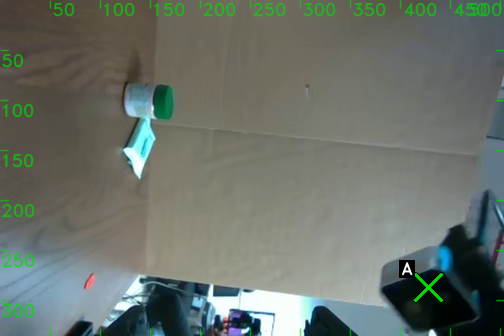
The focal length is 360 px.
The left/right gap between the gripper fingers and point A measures 11.8 cm to the right.
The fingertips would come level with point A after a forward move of 9.2 cm.
